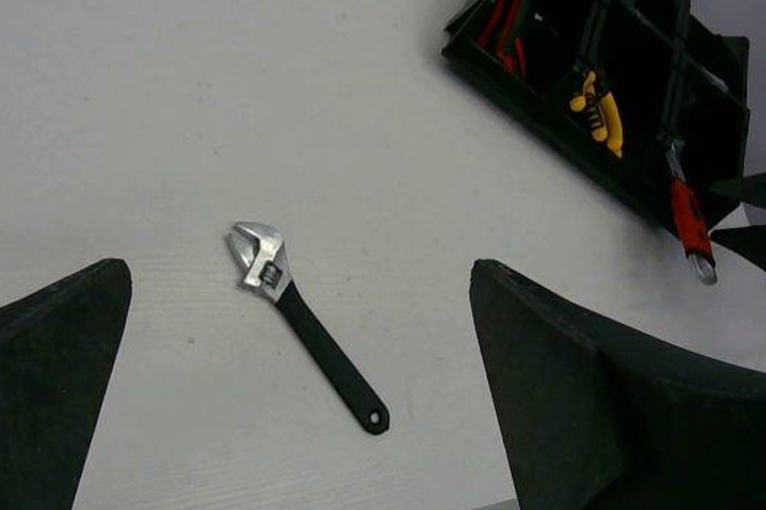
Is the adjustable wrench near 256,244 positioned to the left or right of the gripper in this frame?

Left.

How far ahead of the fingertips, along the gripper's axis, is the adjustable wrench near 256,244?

0.163 m.

